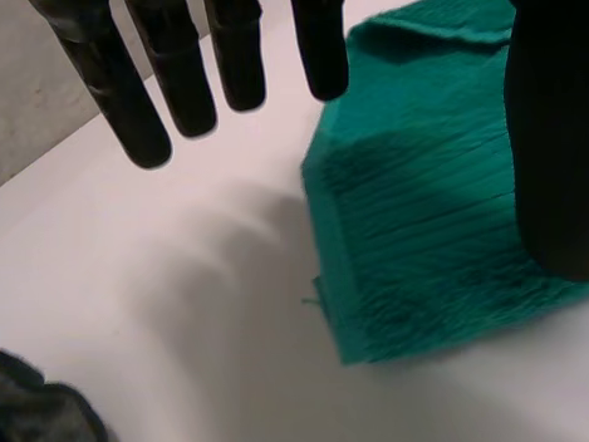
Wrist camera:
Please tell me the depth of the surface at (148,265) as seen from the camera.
About 12.4 in

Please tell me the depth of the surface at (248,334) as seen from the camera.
About 9.9 in

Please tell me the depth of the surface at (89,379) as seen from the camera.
About 10.7 in

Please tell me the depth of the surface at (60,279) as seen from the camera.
About 13.4 in

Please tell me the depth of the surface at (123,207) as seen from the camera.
About 14.6 in

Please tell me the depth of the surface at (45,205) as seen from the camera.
About 16.5 in

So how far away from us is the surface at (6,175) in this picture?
About 19.9 in

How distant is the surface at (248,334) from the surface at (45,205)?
About 10.1 in

